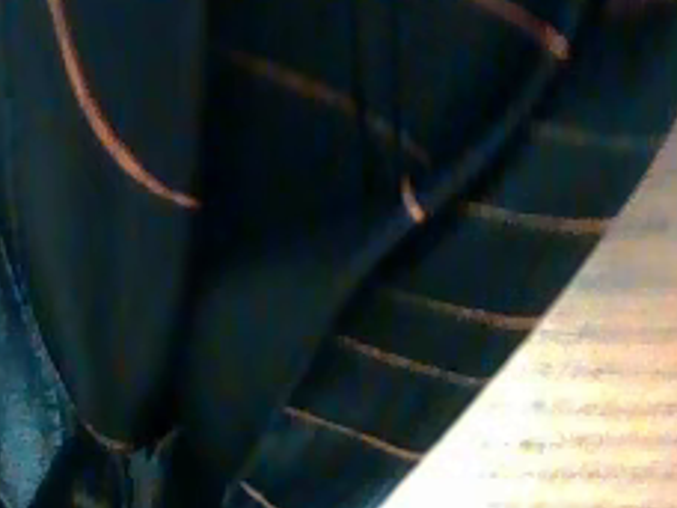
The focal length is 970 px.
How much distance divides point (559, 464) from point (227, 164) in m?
0.051

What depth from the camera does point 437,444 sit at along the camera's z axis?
0.364 feet

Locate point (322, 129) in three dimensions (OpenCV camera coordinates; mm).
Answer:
(-2, -11, 89)

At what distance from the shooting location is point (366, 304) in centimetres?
10.0

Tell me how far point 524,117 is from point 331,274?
0.023 metres

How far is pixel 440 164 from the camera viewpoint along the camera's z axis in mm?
91

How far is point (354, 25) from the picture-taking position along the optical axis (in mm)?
84

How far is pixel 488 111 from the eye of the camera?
8.9 cm

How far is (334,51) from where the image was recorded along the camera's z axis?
0.279ft

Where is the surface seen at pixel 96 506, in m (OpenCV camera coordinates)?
(-0.019, 0.020, 0.077)

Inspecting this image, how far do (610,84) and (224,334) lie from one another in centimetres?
4.2

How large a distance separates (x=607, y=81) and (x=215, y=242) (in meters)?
0.037

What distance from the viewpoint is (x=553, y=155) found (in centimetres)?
9.1

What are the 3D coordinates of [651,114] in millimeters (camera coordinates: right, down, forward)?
(26, -12, 90)

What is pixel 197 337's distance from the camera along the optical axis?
0.323 feet

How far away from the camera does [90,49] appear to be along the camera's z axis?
82 mm
